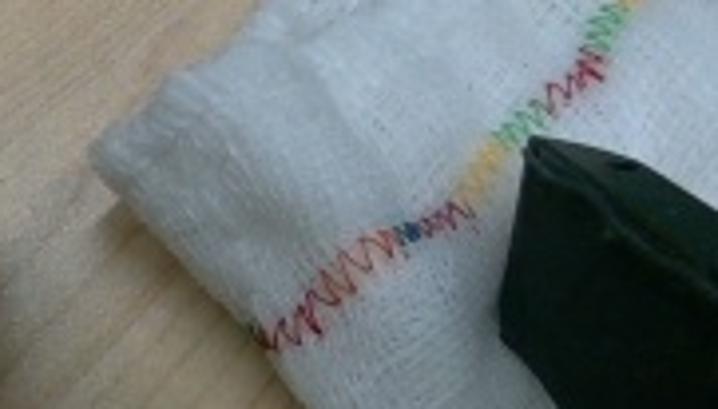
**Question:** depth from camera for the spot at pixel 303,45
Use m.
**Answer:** The depth is 0.103 metres.

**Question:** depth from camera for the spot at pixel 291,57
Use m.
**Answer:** The depth is 0.099 metres.

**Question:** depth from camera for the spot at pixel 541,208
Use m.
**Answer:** The depth is 0.088 metres.

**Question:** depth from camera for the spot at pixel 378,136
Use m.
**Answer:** The depth is 0.098 metres.

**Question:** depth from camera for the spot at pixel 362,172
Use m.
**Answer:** The depth is 0.093 metres.

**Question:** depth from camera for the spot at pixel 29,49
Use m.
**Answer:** The depth is 0.114 metres.

